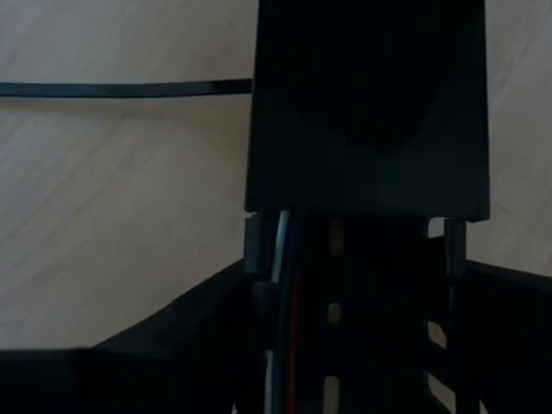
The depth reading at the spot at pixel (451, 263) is 7.6 cm.
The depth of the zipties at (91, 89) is 13.1 cm.
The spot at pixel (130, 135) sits 12.8 cm from the camera.
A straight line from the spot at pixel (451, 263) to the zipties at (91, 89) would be 12.5 cm long.
